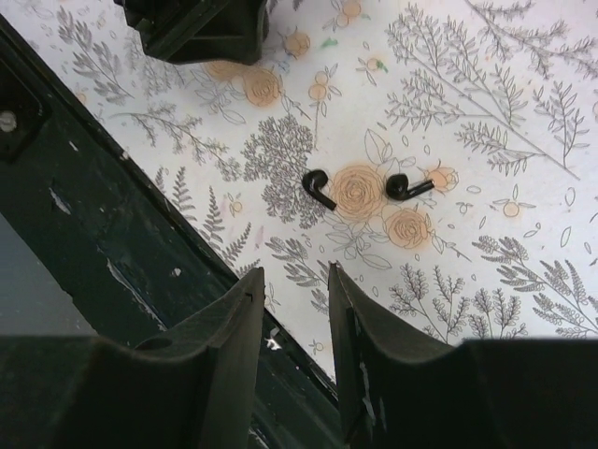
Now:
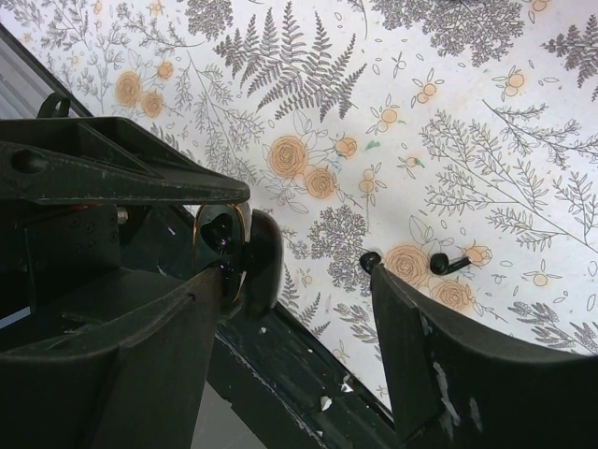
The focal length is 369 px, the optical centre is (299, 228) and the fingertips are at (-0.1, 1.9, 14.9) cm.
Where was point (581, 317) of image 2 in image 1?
[553, 254]
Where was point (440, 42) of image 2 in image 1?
out of view
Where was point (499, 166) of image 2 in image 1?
[474, 72]
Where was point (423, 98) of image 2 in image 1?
out of view
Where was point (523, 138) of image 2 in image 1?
[504, 41]
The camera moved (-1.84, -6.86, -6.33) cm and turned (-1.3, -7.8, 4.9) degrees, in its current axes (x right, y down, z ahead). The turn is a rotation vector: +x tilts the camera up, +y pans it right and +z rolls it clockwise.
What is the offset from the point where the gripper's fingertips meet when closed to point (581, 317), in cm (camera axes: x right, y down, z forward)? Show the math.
In image 1: (553, 254)
Lens distortion: small
Without the rotation = (553, 254) rotated by (1.3, 7.8, -4.9) degrees = (636, 222)
Parallax in y = 222 - 317 = -95 px
Pixels from centre = 222 - 228 = -6 px
Depth = (focal length * move down - pixels from centre * move ahead) / parallax = (369 * (-6.86) - (-6) * (-6.33)) / (-95) = (-2531.34 - 37.98) / (-95) = -2569.32 / (-95) = 27.0 cm
Right of the camera ≈ 21.0 cm
Down from the camera ≈ 6.6 cm
Offset = (right, down, depth) - fingertips = (21.0, 6.6, 27.0) - (-0.1, 1.9, 14.9) = (21.1, 4.7, 12.1) cm
Between the fingers? no
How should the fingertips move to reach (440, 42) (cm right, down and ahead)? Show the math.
In image 1: out of view, so can't triangulate
Estimated depth ≈ 28.8 cm
Right of the camera ≈ 11.2 cm
Down from the camera ≈ -14.7 cm
Offset = (right, down, depth) - fingertips = (11.2, -14.7, 28.8) - (-0.1, 1.9, 14.9) = (11.3, -16.6, 13.9) cm
Between the fingers? no
